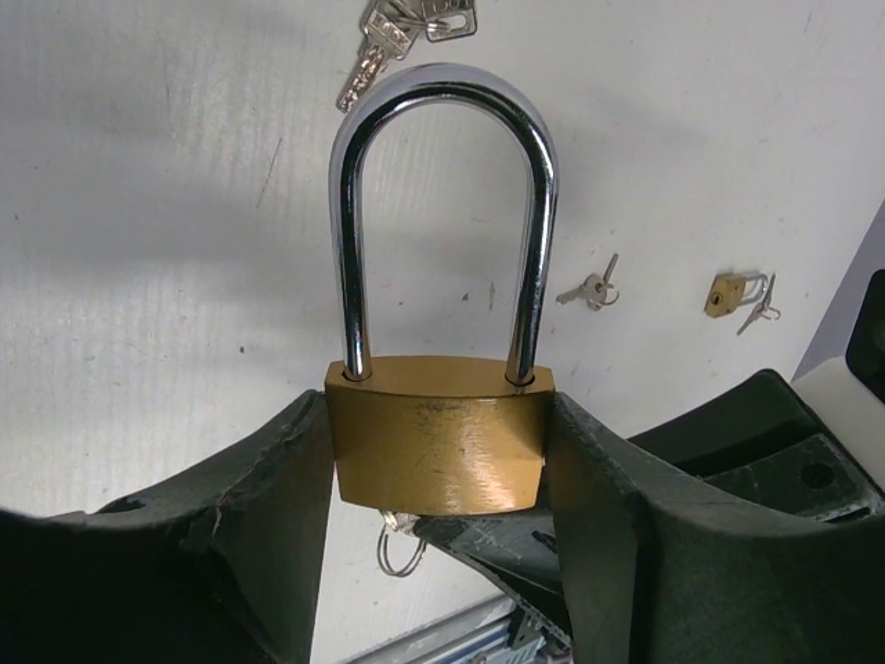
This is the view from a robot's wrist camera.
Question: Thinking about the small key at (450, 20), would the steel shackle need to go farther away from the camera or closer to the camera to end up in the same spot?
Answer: Farther.

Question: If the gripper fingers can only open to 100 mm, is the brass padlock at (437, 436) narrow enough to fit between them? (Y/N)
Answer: Y.

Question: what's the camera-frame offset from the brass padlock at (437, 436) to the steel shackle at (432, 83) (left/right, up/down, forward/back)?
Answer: Left by 1 mm, then up by 71 mm, then back by 25 mm.

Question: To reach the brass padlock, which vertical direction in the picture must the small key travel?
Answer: Down.

